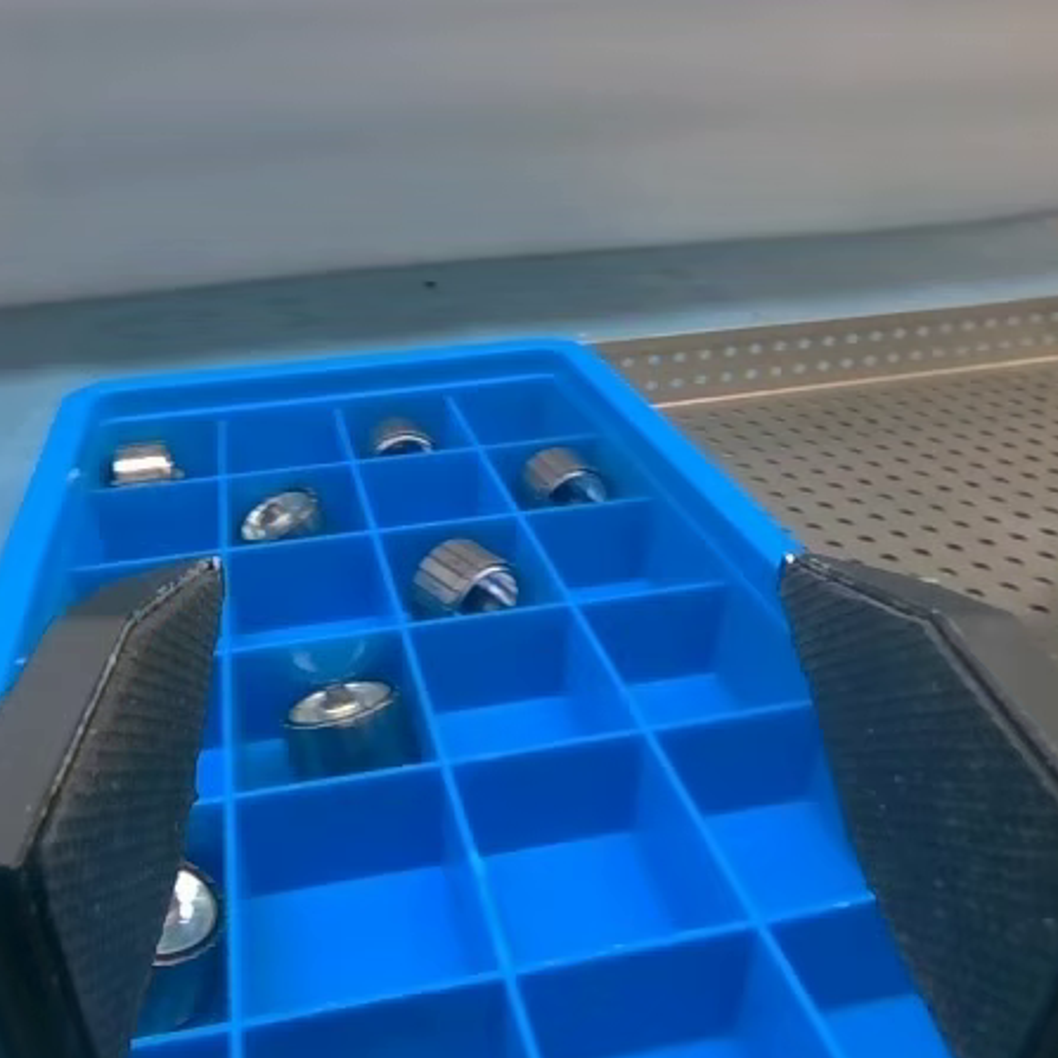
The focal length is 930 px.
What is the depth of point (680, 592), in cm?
28.7
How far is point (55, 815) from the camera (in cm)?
6.3
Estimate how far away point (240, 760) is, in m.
0.257
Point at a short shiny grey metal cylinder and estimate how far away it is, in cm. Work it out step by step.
Pixel: (346, 727)
Edge pixels: (288, 737), (409, 717)
Size in the image = √((409 - 288)² + (737 - 717)²) = 123 px
True size ≈ 3.4 cm
Depth = focal length · true size / size in the image = 930 · 3.4 / 123 = 25.7 cm
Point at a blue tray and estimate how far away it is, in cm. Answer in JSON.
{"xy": [604, 879], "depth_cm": 22.9}
